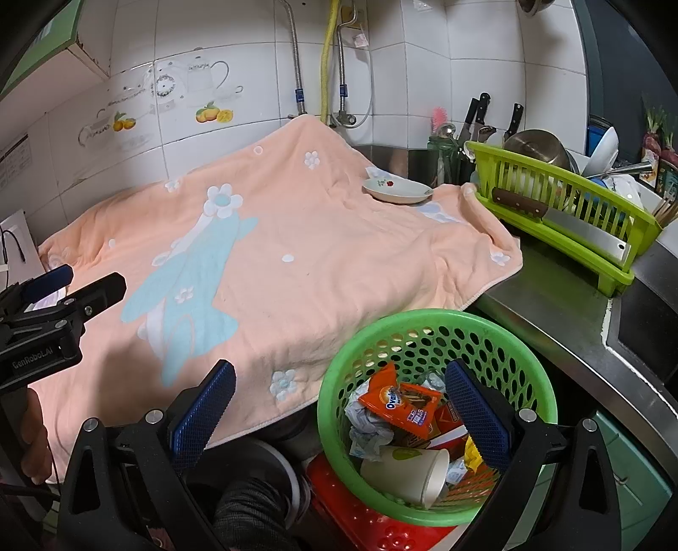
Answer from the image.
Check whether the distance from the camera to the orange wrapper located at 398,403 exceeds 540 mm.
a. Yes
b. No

b

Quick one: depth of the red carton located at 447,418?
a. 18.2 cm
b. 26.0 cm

b

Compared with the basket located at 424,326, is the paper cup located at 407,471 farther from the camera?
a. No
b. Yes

a

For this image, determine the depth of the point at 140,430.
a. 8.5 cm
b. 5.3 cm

b

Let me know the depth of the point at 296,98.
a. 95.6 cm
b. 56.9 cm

b

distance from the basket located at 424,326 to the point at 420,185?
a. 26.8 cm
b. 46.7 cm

b

